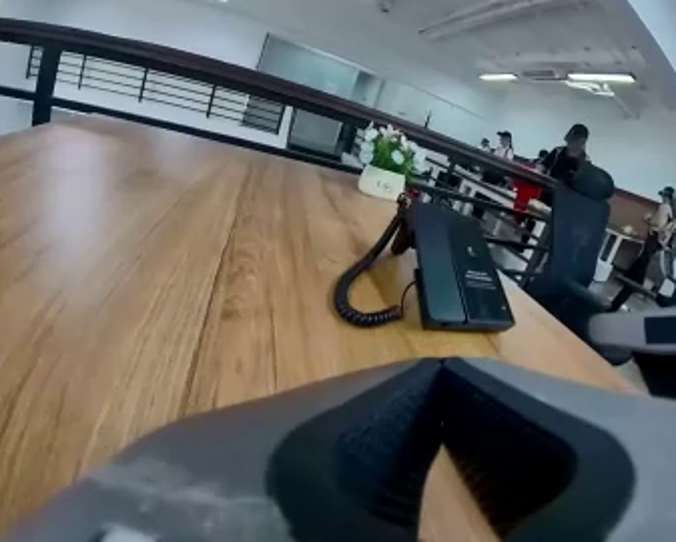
depth margin the point at (370, 83) over the point at (642, 199)	2.10 metres
the point at (488, 15) depth estimate	2.84 metres
dist the point at (167, 113) to the point at (317, 396)	6.02 metres
the point at (317, 396) depth value	0.09 metres
the point at (366, 348) camera distance	0.30 metres
